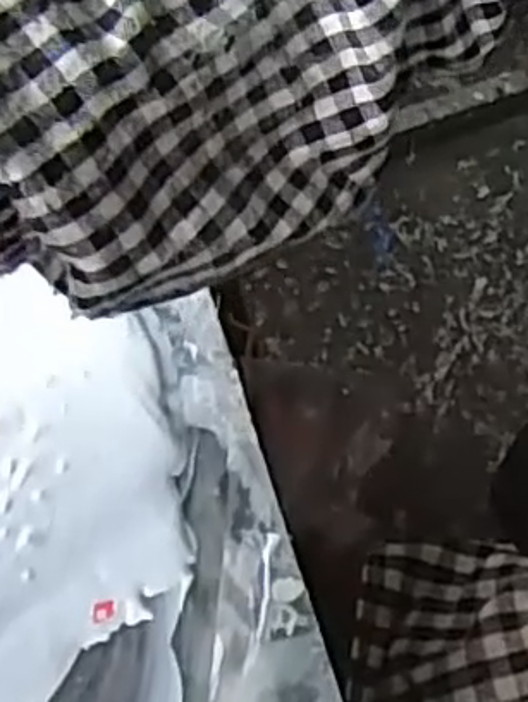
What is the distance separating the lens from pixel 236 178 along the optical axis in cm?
25.9

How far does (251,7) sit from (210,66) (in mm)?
19

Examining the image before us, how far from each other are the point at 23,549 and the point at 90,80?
7.24 inches

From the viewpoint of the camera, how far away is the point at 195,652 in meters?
0.346

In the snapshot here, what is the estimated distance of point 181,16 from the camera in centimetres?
23.5

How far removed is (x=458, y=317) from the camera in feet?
3.659

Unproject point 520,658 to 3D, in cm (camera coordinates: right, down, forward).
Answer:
(9.9, 11.6, 41.6)

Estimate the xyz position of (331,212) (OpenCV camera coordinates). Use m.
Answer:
(0.018, -0.038, 0.280)

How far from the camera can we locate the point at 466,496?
1053 mm

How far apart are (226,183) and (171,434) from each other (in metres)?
0.133

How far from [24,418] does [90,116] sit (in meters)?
0.169

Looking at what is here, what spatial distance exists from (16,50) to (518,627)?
0.308 meters

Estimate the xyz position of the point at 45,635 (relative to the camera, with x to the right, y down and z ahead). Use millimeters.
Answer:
(-66, 85, 345)

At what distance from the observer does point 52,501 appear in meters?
0.359

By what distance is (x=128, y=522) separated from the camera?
357 mm

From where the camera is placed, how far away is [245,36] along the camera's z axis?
0.792 ft

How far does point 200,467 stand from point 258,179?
131mm

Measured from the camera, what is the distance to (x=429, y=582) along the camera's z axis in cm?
47.3
